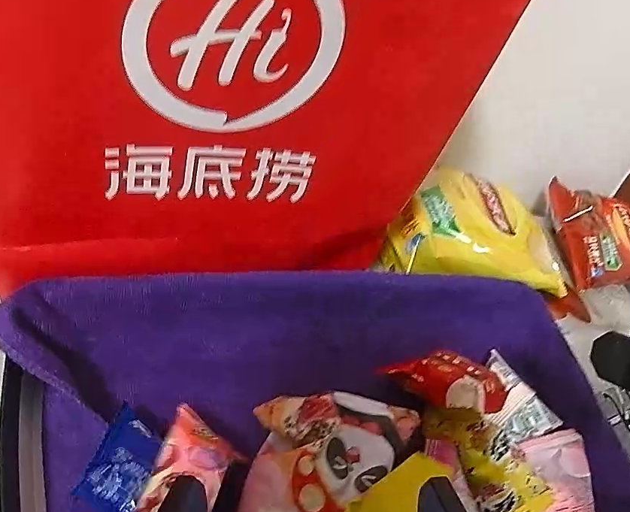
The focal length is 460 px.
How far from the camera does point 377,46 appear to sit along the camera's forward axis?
179mm

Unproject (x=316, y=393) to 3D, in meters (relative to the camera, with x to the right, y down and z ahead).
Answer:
(0.001, 0.072, 0.235)

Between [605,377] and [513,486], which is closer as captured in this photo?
[605,377]

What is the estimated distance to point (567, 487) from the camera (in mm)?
211

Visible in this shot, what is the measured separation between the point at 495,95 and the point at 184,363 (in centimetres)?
35.0

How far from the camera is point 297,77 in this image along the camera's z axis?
0.182 m

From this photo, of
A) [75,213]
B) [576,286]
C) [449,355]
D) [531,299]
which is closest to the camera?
[75,213]

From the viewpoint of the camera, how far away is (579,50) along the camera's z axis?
0.368m

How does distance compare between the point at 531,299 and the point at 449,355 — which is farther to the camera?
the point at 531,299

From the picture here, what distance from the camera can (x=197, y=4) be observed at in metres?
0.147

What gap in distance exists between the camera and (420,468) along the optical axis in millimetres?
128

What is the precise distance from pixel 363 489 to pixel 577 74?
440mm

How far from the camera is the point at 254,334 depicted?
24.4 centimetres

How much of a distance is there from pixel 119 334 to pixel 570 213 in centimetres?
44.0

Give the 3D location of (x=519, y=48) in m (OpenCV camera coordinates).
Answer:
(0.176, -0.195, 0.355)

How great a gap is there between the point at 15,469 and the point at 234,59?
185mm

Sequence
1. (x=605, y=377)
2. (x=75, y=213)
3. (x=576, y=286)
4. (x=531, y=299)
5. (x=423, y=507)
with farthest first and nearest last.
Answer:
1. (x=576, y=286)
2. (x=531, y=299)
3. (x=75, y=213)
4. (x=605, y=377)
5. (x=423, y=507)

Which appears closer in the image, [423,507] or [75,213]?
[423,507]

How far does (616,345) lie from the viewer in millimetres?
141

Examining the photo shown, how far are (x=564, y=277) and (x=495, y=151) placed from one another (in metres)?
0.146

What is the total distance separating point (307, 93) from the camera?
18.9 cm

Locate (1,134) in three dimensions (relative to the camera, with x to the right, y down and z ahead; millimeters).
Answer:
(-123, -57, 151)

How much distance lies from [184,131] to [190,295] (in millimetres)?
84
